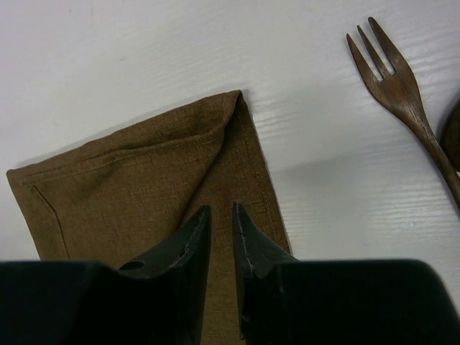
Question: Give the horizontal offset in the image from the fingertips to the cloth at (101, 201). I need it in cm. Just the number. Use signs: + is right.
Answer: -11.0

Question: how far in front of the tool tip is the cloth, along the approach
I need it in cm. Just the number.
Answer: 6.3

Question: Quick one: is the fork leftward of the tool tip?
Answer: No

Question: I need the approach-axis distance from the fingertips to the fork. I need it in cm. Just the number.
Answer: 6.0

